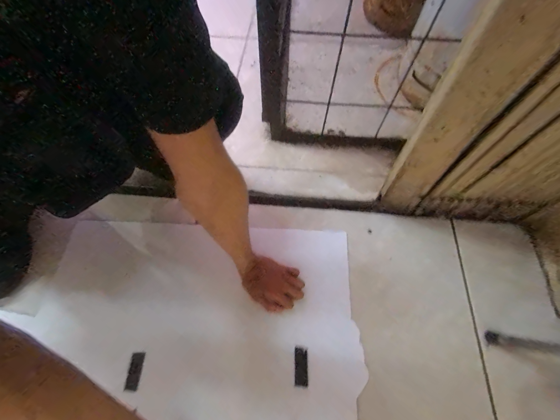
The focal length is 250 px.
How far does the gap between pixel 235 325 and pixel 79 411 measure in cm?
29.4

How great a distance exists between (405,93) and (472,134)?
54.4cm

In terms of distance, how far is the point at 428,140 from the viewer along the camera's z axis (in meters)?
0.387

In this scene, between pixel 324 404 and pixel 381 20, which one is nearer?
pixel 324 404

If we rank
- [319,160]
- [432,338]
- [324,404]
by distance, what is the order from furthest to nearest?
1. [319,160]
2. [432,338]
3. [324,404]

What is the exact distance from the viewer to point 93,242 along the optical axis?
0.555 meters

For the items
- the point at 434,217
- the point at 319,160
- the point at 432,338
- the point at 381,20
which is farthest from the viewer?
the point at 381,20

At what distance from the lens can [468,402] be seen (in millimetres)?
456

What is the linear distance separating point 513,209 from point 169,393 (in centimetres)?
76.0

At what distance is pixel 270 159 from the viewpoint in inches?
27.05

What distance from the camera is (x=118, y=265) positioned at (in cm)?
54.4

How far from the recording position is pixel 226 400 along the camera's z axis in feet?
1.490

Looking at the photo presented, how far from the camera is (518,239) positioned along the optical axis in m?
0.560

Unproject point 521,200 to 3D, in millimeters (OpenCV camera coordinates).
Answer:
(476, -19, 484)

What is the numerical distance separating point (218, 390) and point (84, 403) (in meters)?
0.253

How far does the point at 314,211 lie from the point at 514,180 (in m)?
0.378

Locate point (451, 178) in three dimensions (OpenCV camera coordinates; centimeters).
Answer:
(32.0, -5.8, 45.9)

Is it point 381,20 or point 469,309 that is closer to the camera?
point 469,309

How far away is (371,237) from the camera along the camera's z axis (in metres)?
0.564

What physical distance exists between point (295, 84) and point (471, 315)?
0.814m

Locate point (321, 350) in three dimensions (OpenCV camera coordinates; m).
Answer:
(0.084, 0.281, 0.492)

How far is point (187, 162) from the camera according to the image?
9.18 inches

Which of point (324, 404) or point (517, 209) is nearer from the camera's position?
point (324, 404)
